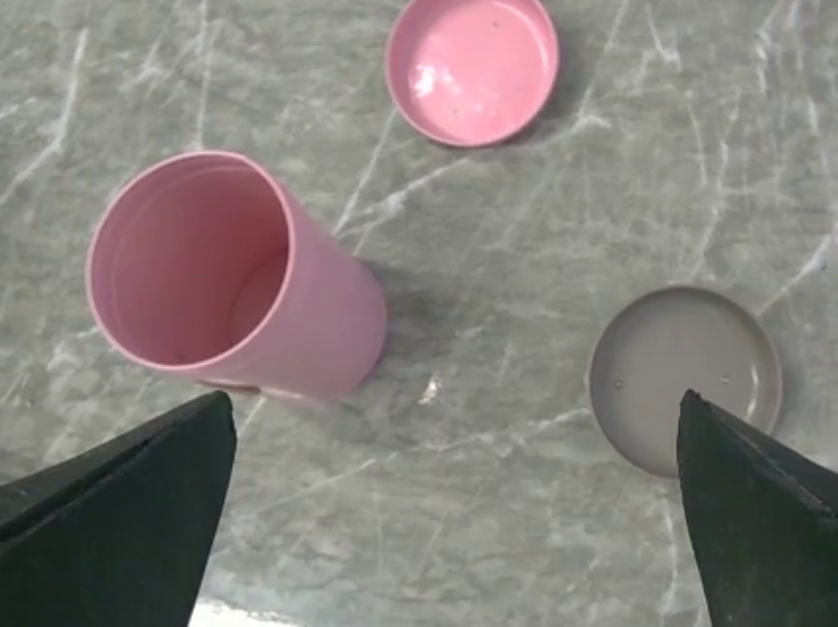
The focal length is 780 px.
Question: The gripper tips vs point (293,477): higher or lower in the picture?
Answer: In the picture, the gripper tips appear higher than point (293,477).

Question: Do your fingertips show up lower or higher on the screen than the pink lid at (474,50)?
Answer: The fingertips are lower in the picture.

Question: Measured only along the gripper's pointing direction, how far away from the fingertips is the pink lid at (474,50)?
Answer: The pink lid at (474,50): 38.9 cm.

